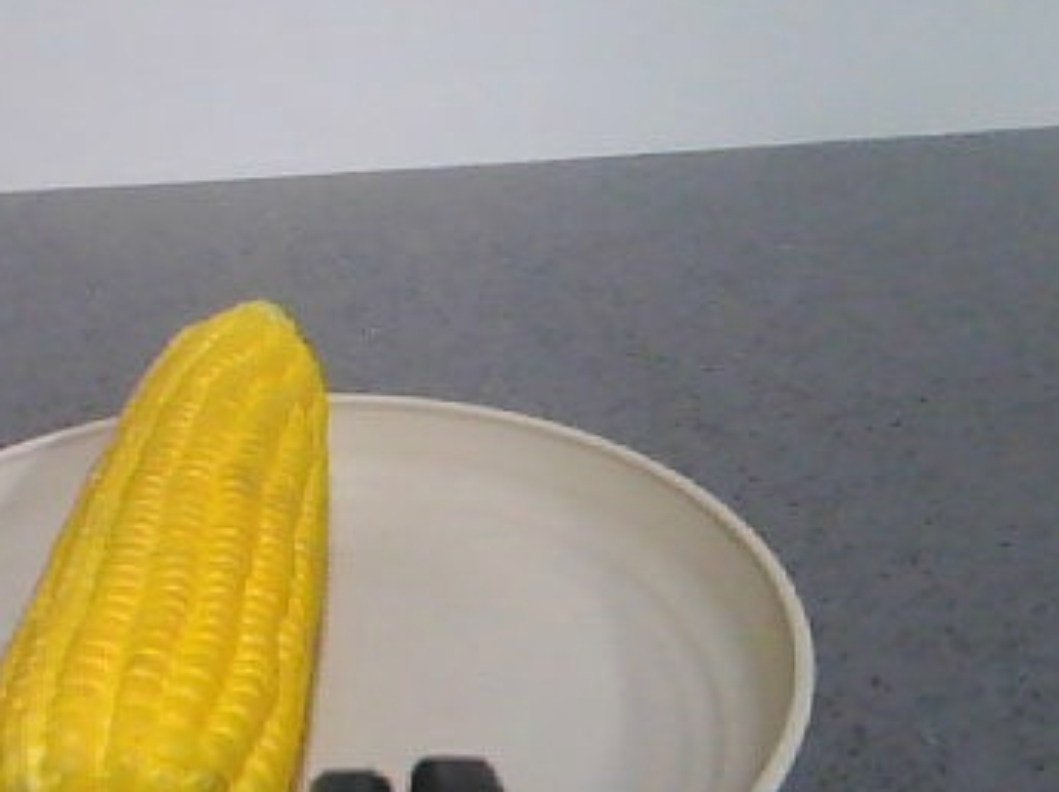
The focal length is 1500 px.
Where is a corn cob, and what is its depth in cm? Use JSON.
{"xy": [127, 787], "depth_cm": 21.6}
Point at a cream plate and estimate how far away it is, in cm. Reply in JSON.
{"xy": [547, 609], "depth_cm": 29.9}
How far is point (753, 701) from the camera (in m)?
0.260
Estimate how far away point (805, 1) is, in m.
0.613
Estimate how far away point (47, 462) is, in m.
0.335
